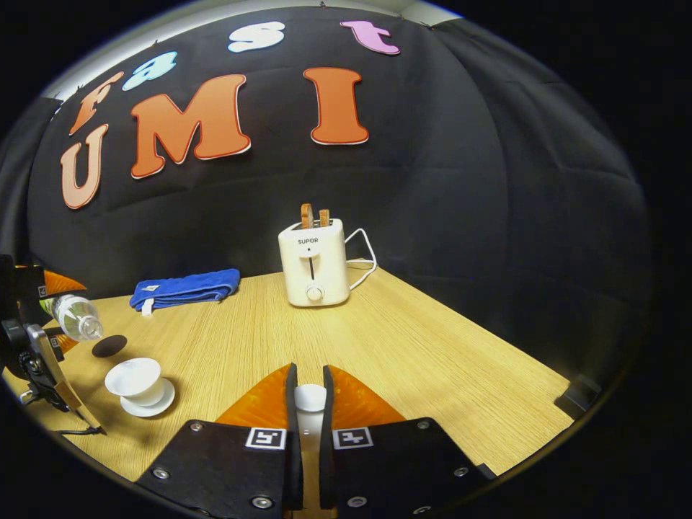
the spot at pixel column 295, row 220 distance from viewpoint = 0.670 metres
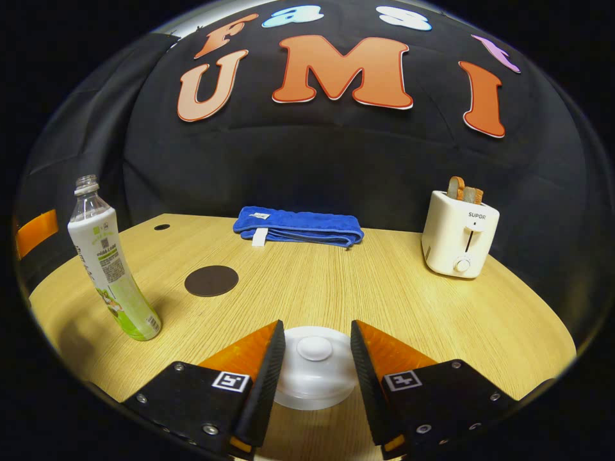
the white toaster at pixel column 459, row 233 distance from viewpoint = 0.323 metres
